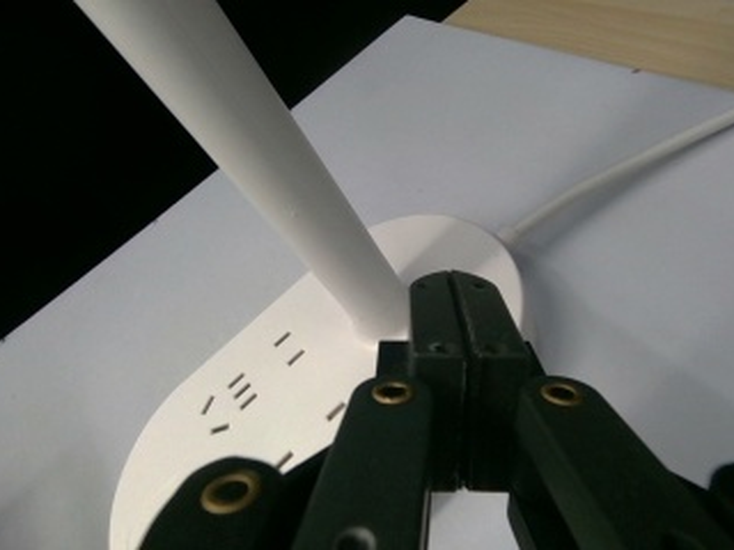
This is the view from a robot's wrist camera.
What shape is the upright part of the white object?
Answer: It is a long, straight, rounded post.
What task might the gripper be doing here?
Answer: Possibly reaching toward the white object
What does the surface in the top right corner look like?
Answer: It is light tan with a wood-like grain.
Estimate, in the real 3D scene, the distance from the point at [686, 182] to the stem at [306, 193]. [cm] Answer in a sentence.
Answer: The point at [686, 182] and the stem at [306, 193] are 16.8 cm apart.
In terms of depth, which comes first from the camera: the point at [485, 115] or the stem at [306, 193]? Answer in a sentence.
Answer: Looking at the point at [485, 115] and the stem at [306, 193], what sits nearer the lens is the stem at [306, 193].
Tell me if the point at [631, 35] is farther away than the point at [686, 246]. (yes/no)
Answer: Yes
